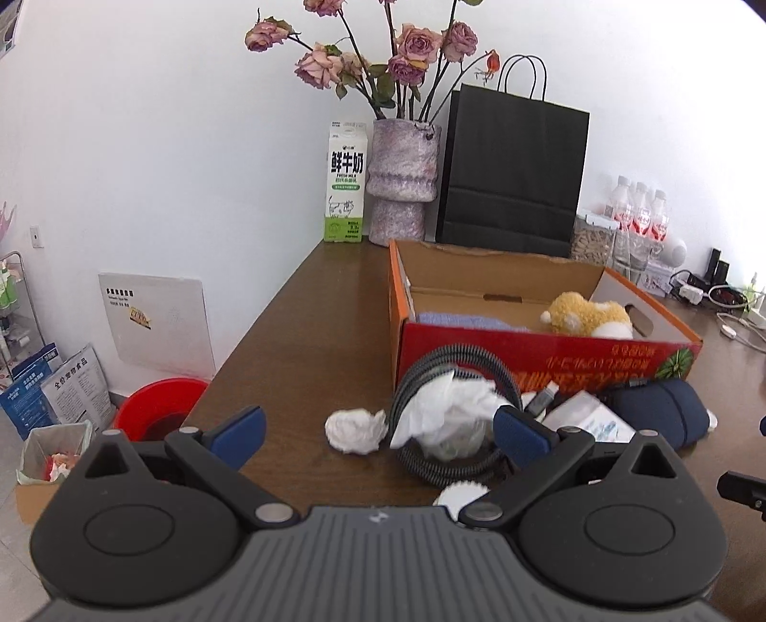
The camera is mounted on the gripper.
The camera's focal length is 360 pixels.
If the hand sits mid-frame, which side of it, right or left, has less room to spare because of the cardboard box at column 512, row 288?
right
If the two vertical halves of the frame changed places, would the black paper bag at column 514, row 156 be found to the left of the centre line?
yes
